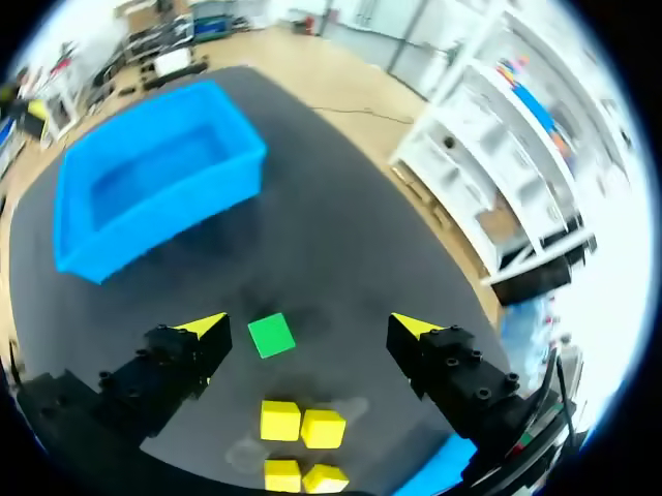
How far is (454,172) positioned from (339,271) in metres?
1.30

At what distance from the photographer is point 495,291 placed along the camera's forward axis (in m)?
1.19

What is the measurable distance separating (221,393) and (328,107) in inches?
70.98

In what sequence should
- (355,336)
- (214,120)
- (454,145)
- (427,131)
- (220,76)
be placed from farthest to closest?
(427,131), (454,145), (220,76), (214,120), (355,336)

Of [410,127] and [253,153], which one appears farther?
[410,127]

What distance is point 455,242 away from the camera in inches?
49.33

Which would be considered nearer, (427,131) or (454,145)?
(454,145)

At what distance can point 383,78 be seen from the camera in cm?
209.7

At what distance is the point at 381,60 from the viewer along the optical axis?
2.16 meters

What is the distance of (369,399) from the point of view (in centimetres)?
17.0

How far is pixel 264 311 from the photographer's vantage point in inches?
7.24

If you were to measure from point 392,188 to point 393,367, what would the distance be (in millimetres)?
223

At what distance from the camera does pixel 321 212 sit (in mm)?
238

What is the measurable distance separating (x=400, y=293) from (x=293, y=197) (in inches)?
6.23

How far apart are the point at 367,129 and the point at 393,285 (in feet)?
5.15

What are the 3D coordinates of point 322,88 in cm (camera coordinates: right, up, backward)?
(3.6, 138.1, -162.3)

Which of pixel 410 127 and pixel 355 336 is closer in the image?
pixel 355 336

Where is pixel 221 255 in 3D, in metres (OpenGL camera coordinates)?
(-0.091, -0.014, -0.193)

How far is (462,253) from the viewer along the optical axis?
1235mm

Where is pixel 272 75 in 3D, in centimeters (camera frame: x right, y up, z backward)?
(-42.7, 155.3, -158.6)

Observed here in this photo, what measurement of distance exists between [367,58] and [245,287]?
347.2 centimetres

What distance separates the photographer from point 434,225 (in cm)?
126.1

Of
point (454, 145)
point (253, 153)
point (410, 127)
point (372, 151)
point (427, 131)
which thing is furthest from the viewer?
point (410, 127)
